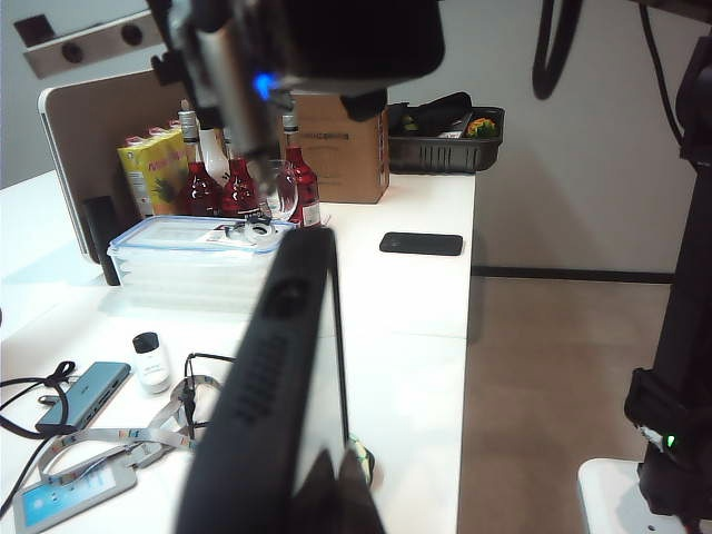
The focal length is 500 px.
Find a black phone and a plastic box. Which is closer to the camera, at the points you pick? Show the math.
Black phone: at (396, 241), depth ≈ 103.2 cm
Plastic box: at (167, 264), depth ≈ 80.9 cm
Depths: 80.9 < 103.2
Closer: plastic box
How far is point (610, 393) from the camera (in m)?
1.639
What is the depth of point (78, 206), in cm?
89.9
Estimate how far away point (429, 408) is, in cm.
60.9
